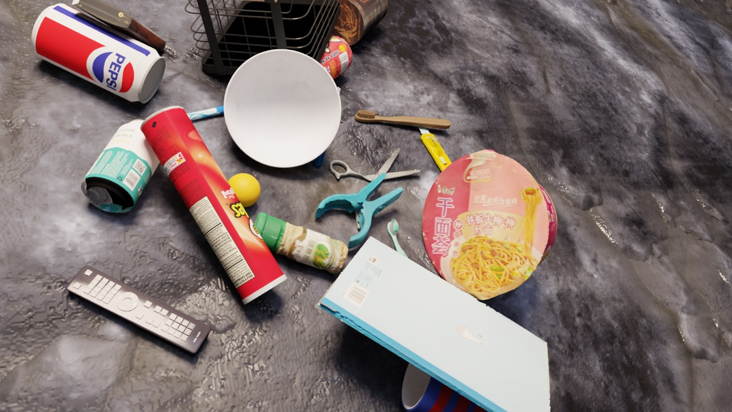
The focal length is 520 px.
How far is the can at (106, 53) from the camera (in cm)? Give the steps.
Opposite edges: (35, 21), (160, 83)
True size across the line of sight ≈ 16.8 cm
Apparent size = √((160 - 35)² + (83 - 21)²) = 140 px
Distance = focal length × true size / apparent size = 520 × 16.8 / 140 = 62.4 cm
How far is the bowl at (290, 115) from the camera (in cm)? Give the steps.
Opposite edges: (282, 49), (282, 168)
True size across the line of sight ≈ 15.5 cm
Apparent size = 168 - 49 = 119 px
Distance = focal length × true size / apparent size = 520 × 15.5 / 119 = 67.7 cm
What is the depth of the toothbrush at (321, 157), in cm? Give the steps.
Opposite edges: (339, 87), (316, 168)
True size across the line of sight ≈ 12.2 cm
Apparent size = √((339 - 316)² + (168 - 87)²) = 84 px
Distance = focal length × true size / apparent size = 520 × 12.2 / 84 = 75.5 cm
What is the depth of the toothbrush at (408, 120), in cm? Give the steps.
Opposite edges: (355, 115), (451, 124)
True size across the line of sight ≈ 15.2 cm
Apparent size = √((451 - 355)² + (124 - 115)²) = 96 px
Distance = focal length × true size / apparent size = 520 × 15.2 / 96 = 82.3 cm
